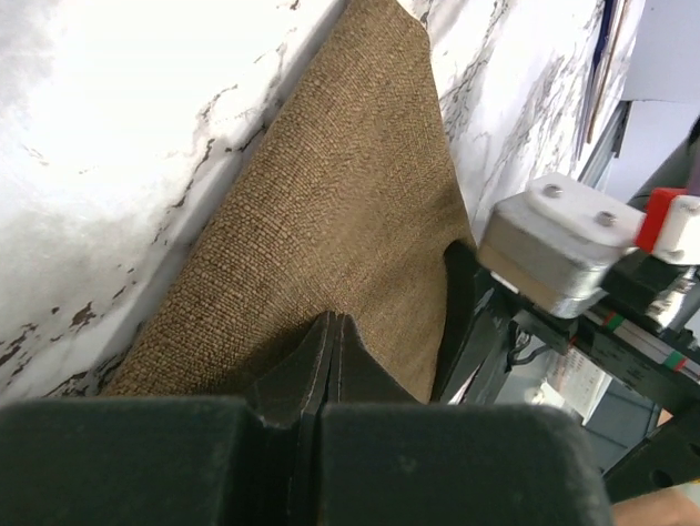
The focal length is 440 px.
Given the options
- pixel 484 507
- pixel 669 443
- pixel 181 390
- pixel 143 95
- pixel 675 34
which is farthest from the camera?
pixel 675 34

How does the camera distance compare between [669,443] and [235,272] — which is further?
[669,443]

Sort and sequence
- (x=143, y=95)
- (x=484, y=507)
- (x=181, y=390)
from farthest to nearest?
(x=181, y=390) → (x=143, y=95) → (x=484, y=507)

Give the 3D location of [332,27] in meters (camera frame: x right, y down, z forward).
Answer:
(-0.004, -0.060, 0.110)

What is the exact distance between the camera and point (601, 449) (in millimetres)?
2043

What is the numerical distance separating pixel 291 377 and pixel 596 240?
108 millimetres

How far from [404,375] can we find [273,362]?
115mm

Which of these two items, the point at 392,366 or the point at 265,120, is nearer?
the point at 265,120

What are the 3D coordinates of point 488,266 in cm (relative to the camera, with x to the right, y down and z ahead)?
(5.3, 0.1, 16.6)

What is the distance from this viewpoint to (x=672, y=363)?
0.534 ft

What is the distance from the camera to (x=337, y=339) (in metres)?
0.118

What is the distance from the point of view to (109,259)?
0.271 ft

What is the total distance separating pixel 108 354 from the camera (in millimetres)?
89

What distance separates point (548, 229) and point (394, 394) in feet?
0.303

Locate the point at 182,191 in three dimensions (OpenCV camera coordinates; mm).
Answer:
(-35, -15, 91)

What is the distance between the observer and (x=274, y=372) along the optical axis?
0.093 meters

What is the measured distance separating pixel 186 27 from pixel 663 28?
0.649 m

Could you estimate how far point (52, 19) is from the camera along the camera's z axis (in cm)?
6.5

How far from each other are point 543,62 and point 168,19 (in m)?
0.249

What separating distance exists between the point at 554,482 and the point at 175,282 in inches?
3.30

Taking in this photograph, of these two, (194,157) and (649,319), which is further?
(649,319)

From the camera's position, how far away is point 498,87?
0.705 ft

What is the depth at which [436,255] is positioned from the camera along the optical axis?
0.673 ft
